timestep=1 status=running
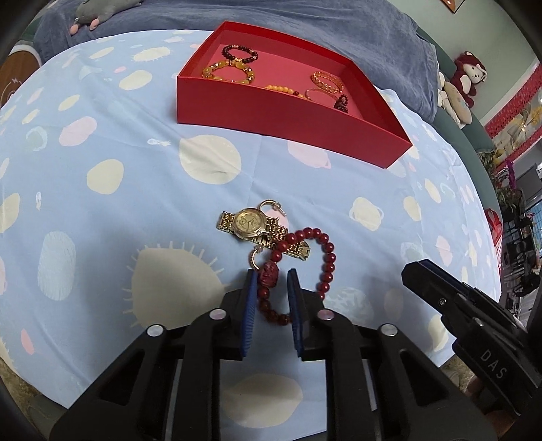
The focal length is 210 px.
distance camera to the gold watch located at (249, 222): 5.3 inches
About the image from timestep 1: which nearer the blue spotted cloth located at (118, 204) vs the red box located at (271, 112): the blue spotted cloth
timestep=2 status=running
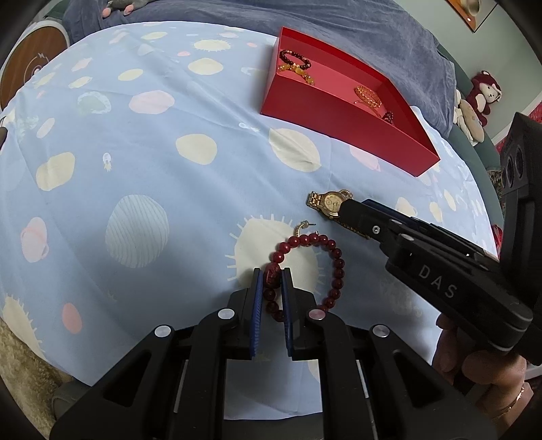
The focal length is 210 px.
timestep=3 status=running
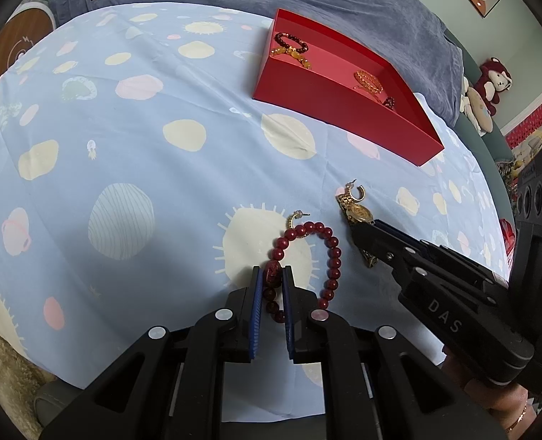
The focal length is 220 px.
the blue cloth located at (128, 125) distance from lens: 5.2 inches
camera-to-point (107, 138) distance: 4.8 inches
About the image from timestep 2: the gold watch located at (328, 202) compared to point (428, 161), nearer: the gold watch located at (328, 202)
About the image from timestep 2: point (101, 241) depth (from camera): 3.9 inches
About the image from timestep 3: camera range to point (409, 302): 3.3 inches
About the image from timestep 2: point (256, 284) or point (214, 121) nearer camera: point (256, 284)
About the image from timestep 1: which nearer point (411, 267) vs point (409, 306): point (411, 267)
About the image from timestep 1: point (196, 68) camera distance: 6.4 inches
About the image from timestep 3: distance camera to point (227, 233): 5.1 inches
